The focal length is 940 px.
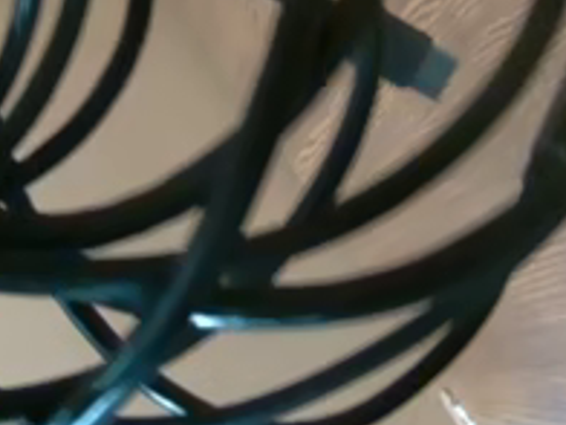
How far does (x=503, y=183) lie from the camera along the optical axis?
0.683 metres

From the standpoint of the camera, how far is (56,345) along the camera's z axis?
3.436 ft

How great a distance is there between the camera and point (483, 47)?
598mm

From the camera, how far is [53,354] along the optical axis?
1.046 metres

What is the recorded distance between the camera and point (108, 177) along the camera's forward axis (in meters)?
1.086

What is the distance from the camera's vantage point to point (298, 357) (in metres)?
1.067

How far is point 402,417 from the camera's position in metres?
1.083
